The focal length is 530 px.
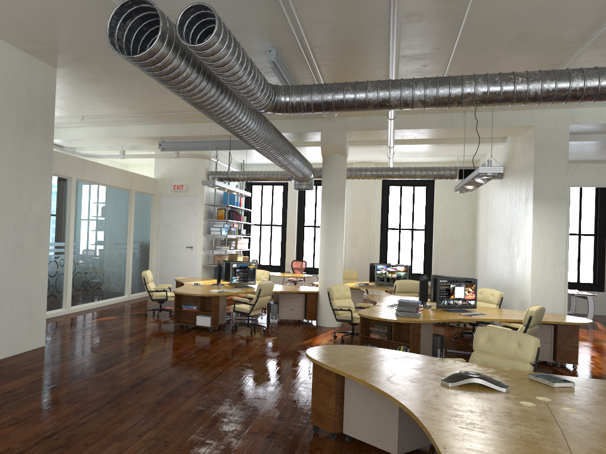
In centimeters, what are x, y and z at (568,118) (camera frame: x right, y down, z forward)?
(475, -198, 1083)

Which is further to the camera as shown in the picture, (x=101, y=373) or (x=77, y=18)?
(x=101, y=373)

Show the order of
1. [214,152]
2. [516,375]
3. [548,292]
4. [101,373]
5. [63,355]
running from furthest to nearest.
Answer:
[214,152] → [548,292] → [63,355] → [101,373] → [516,375]

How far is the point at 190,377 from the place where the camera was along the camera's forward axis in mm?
6737

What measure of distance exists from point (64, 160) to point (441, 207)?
11.8m

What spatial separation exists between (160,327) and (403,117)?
21.1 feet

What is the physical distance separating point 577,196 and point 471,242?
1083 cm

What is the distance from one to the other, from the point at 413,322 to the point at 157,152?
10.1 meters

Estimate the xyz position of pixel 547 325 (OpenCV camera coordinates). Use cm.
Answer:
(379, 157, 932)

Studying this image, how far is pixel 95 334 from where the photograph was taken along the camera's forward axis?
29.4 feet

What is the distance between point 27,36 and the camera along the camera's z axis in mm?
6518

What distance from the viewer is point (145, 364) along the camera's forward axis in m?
7.16

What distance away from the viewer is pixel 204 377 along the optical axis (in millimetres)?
6799

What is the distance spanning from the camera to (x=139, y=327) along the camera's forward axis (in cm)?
996

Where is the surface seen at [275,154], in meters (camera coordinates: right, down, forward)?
(-0.49, -1.31, 9.57)

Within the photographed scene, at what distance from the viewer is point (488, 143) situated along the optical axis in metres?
13.6

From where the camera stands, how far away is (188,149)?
40.8ft

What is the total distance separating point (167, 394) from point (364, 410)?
232cm

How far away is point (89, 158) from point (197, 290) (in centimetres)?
871

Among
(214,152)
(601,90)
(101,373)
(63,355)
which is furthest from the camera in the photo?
(214,152)

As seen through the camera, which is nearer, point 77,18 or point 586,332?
point 77,18

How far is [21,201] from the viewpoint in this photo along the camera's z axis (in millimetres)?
7115

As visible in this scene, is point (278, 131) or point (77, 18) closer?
point (77, 18)
